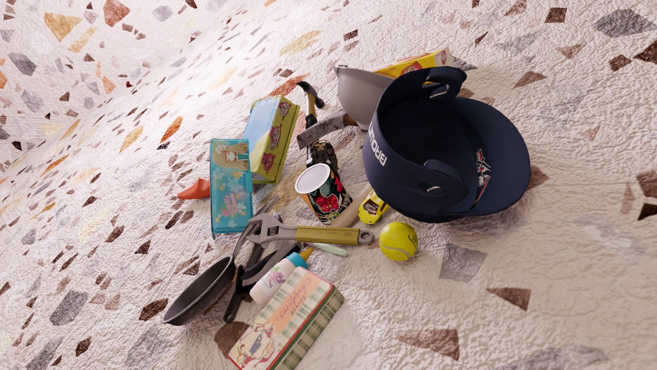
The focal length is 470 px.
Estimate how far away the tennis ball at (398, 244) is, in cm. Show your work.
Edges: (378, 241), (418, 241)
True size across the line of sight ≈ 6.7 cm
Apparent size = 418 - 378 = 40 px
Depth = focal length * true size / apparent size = 470 * 6.7 / 40 = 78.7 cm
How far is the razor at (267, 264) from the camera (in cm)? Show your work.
Edges: (235, 291), (297, 241)
True size across the line of sight ≈ 15.8 cm
Apparent size = sqrt((297 - 235)^2 + (291 - 241)^2) = 80 px
Depth = focal length * true size / apparent size = 470 * 15.8 / 80 = 92.8 cm
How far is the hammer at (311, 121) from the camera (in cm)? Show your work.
Edges: (301, 81), (312, 156)
True size across the line of sight ≈ 19.4 cm
Apparent size = sqrt((312 - 301)^2 + (156 - 81)^2) = 76 px
Depth = focal length * true size / apparent size = 470 * 19.4 / 76 = 120.0 cm
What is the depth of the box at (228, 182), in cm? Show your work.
Edges: (229, 138), (233, 232)
True size across the line of sight ≈ 22.9 cm
Apparent size = sqrt((233 - 229)^2 + (232 - 138)^2) = 94 px
Depth = focal length * true size / apparent size = 470 * 22.9 / 94 = 114.5 cm
